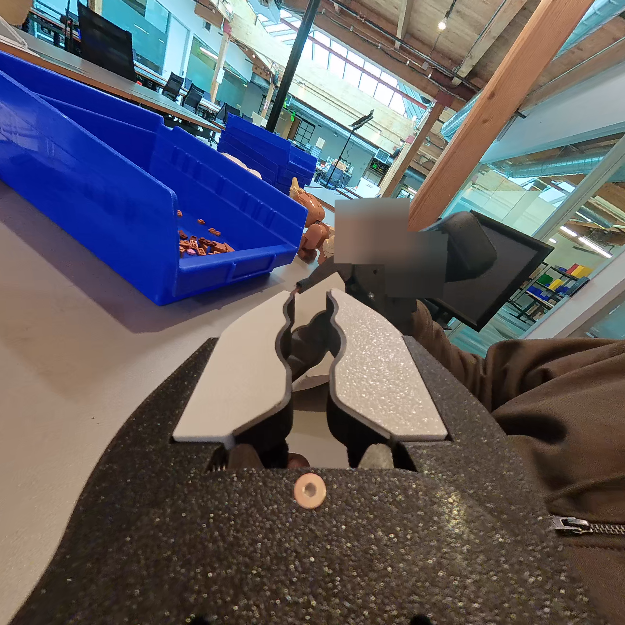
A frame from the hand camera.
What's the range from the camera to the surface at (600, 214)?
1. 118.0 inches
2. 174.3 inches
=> 2. 174.3 inches
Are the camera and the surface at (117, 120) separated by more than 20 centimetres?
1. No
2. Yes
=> 2. Yes
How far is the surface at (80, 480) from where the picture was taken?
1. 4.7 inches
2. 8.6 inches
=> 1. 4.7 inches
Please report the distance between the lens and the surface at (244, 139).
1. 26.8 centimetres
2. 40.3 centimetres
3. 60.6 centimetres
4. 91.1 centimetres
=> 4. 91.1 centimetres
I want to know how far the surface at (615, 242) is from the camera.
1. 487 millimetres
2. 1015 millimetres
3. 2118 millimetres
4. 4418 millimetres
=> 4. 4418 millimetres
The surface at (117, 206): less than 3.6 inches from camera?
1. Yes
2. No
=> 2. No
